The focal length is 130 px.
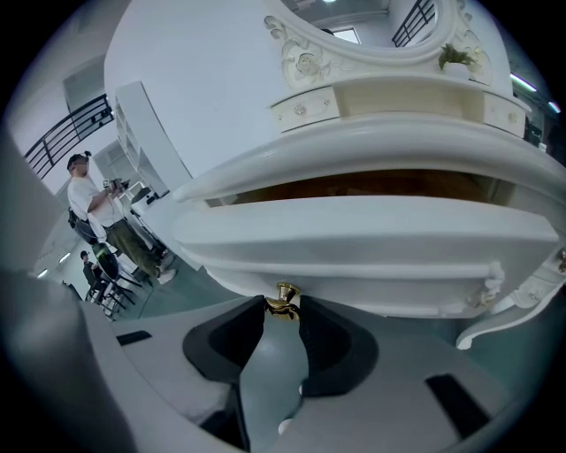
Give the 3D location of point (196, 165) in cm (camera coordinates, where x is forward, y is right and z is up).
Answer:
(92.8, -70.2, 51.9)

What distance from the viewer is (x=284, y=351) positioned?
496mm

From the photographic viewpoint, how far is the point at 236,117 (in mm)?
498

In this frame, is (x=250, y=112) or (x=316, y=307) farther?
(x=250, y=112)

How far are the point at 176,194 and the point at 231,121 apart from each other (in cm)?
55.8

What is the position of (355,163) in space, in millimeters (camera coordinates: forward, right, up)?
(69, 45, 40)

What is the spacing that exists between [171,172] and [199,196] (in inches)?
49.72

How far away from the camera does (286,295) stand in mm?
103

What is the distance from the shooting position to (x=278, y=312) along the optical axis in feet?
0.322

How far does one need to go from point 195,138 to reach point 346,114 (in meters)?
0.944

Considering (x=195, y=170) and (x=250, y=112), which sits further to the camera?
(x=195, y=170)

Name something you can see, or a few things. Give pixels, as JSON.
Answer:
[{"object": "drawer", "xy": [371, 234]}]

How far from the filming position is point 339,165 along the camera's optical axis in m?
0.074

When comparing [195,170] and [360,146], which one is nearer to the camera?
[360,146]

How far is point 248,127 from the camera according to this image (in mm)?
518

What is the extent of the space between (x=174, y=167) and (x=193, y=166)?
204 mm

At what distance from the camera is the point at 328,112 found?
24.2 cm

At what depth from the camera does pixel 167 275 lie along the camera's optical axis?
4.061 feet
